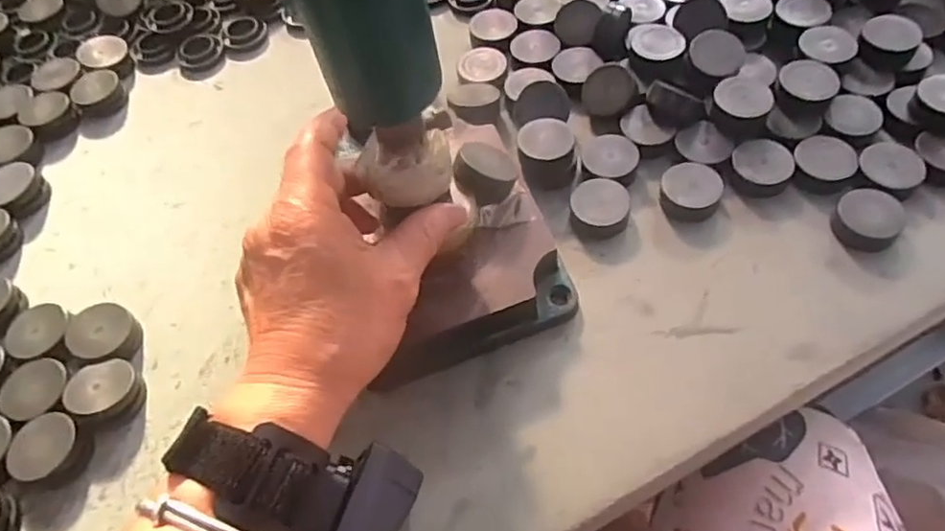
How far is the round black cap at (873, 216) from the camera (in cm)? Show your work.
Endpoints: (830, 220), (906, 220)
Actual size ≈ 4.1 cm
Size in pixels = 906 - 830 = 76 px
Focal length ≈ 650 px
Depth = focal length · actual size / size in pixels = 650 · 4.1 / 76 = 35.1 cm
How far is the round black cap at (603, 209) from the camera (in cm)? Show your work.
Endpoints: (599, 178), (599, 240)
Actual size ≈ 3.5 cm
Size in pixels = 240 - 178 = 62 px
Depth = focal length · actual size / size in pixels = 650 · 3.5 / 62 = 36.7 cm
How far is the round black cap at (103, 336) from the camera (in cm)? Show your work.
Endpoints: (64, 333), (143, 333)
Actual size ≈ 4.2 cm
Size in pixels = 143 - 64 = 79 px
Depth = focal length · actual size / size in pixels = 650 · 4.2 / 79 = 34.6 cm
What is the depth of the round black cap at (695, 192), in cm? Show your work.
Endpoints: (659, 191), (723, 191)
Actual size ≈ 3.6 cm
Size in pixels = 723 - 659 = 64 px
Depth = focal length · actual size / size in pixels = 650 · 3.6 / 64 = 36.6 cm
